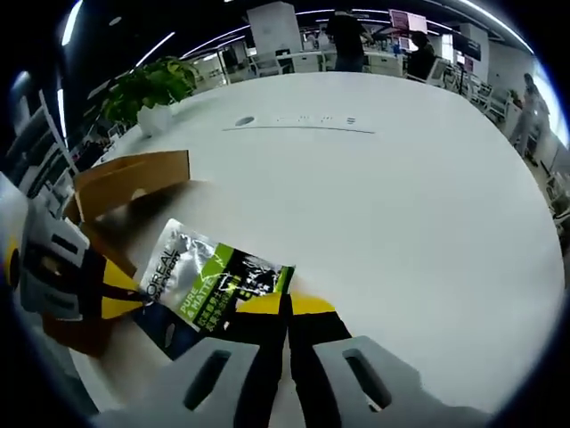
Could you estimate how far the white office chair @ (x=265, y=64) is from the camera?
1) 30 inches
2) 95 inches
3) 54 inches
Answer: 2) 95 inches
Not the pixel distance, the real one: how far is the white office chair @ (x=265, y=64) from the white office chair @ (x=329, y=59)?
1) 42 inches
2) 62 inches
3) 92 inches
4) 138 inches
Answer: 1) 42 inches
